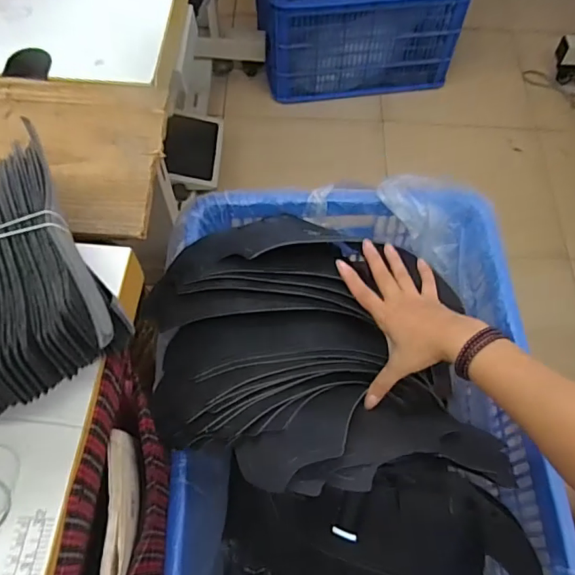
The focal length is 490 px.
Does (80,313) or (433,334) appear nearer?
(80,313)

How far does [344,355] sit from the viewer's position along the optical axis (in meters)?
0.501

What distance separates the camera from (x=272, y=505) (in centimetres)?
55.7

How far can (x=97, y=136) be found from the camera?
461 millimetres

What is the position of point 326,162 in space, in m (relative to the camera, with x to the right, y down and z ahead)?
(0.127, -0.379, 1.578)

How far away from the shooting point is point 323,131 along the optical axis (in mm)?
1589

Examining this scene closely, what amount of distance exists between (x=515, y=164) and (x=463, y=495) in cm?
132.3

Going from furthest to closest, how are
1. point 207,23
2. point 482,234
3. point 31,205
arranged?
point 207,23
point 482,234
point 31,205

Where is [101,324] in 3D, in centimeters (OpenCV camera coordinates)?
(-11.1, 2.4, 30.0)

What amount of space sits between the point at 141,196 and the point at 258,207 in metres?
0.256

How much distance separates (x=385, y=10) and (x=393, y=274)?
3.918 feet

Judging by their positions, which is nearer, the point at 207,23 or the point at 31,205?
the point at 31,205

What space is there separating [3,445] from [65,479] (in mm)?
50

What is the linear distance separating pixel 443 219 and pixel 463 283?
94mm

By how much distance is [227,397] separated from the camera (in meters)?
0.462

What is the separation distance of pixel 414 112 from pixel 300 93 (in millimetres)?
393

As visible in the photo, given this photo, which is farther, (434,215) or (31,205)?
(434,215)

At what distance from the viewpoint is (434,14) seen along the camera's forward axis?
57.80 inches

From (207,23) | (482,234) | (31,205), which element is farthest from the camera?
(207,23)

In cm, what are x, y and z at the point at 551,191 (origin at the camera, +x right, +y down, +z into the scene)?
(79.1, -27.8, 146.0)

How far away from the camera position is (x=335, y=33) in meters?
1.463

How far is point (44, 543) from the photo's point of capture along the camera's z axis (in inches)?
11.64

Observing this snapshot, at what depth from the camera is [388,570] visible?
0.495 meters
